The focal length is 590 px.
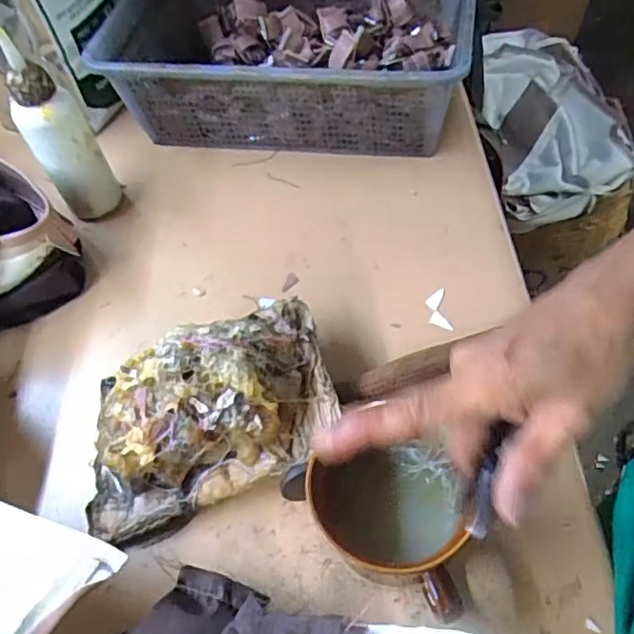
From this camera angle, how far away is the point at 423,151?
50.9 cm

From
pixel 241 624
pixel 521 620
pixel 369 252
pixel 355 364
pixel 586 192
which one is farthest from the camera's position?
pixel 586 192

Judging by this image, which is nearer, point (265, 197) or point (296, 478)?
point (296, 478)

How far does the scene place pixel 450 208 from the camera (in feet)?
1.568

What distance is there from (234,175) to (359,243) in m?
0.141

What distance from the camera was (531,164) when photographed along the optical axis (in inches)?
41.60

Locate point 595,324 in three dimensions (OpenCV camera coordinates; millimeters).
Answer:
(110, 3, 223)

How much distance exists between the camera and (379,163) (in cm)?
51.8

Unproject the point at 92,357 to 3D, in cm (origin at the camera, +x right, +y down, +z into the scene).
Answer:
(-16.0, 3.0, 43.5)

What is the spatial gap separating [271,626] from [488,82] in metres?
1.151

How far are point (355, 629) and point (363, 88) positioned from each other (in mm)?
391

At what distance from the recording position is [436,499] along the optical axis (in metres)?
0.308

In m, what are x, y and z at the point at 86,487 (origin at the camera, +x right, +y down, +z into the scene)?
(-0.142, 0.106, 0.367)

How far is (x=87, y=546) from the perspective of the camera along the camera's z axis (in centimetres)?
29.3

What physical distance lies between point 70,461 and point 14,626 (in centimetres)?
13.0

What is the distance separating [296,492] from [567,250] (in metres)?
0.954

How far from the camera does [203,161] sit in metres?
0.550

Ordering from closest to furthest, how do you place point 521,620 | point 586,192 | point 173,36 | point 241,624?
point 241,624, point 521,620, point 173,36, point 586,192

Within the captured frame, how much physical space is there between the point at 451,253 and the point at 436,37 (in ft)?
0.856

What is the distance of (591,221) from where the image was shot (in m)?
1.061

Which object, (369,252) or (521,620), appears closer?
(521,620)

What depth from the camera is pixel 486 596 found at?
302 millimetres

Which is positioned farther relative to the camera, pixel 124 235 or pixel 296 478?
pixel 124 235
